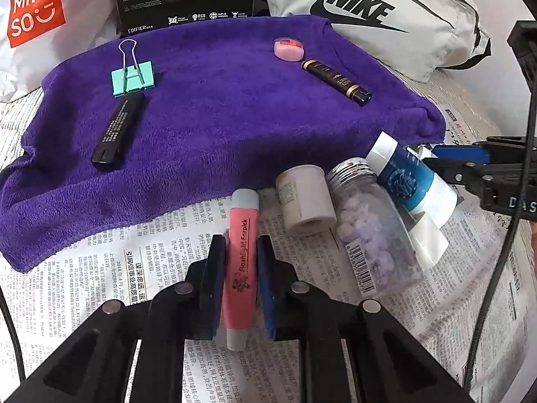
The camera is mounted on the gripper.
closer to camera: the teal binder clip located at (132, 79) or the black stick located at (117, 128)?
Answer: the black stick
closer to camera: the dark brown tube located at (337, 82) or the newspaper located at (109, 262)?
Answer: the newspaper
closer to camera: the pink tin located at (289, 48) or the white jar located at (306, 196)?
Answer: the white jar
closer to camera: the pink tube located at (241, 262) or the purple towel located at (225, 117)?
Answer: the pink tube
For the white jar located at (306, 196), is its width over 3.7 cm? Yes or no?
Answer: no
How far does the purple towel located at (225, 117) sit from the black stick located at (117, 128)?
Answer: ~83 mm
